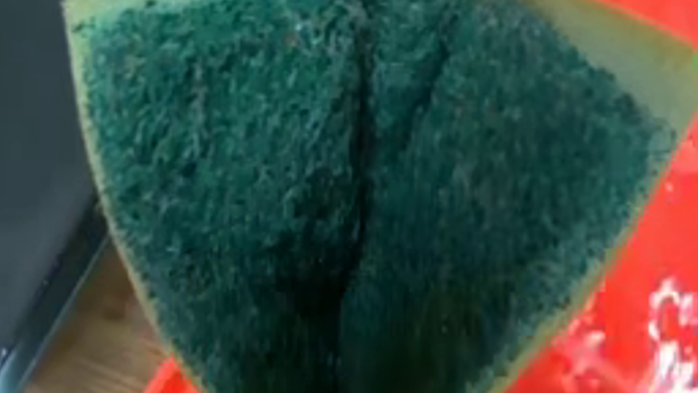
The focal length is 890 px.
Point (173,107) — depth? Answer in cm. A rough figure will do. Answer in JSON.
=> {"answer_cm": 7}
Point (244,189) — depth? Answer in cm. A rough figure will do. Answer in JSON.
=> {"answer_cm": 7}
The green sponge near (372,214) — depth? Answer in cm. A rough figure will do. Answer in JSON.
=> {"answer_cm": 7}
